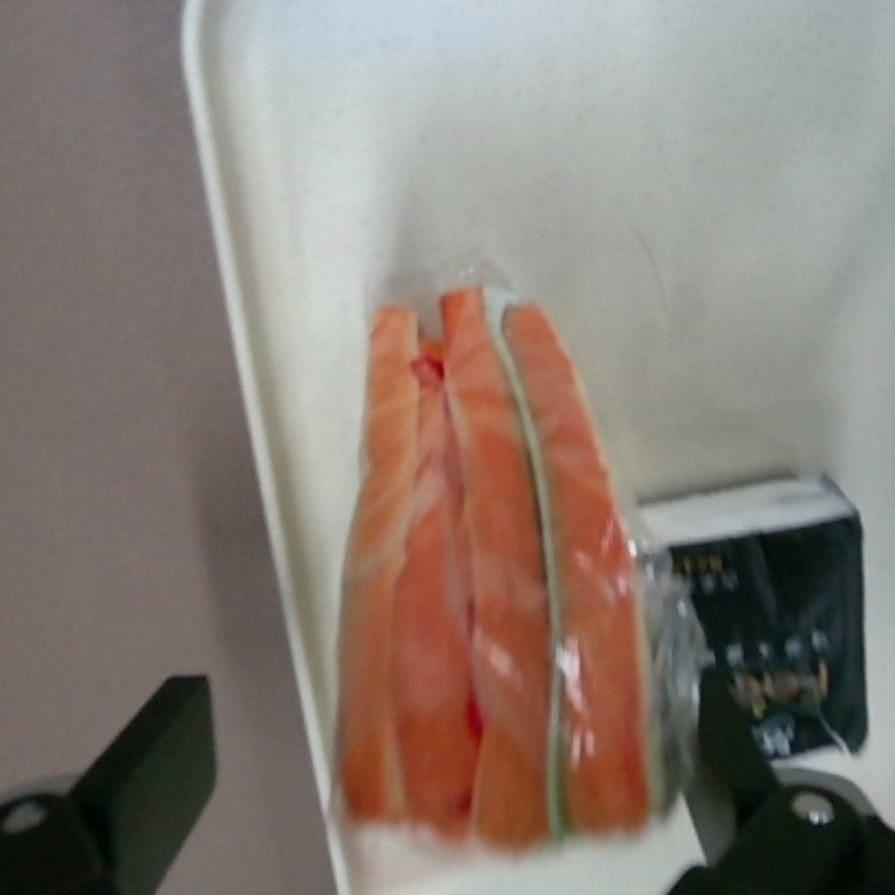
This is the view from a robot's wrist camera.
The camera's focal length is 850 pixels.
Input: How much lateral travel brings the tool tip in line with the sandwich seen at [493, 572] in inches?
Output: Right by 0.3 inches
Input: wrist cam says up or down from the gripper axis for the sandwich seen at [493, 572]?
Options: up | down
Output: up
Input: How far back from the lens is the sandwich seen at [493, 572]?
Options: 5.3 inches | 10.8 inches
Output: 5.3 inches
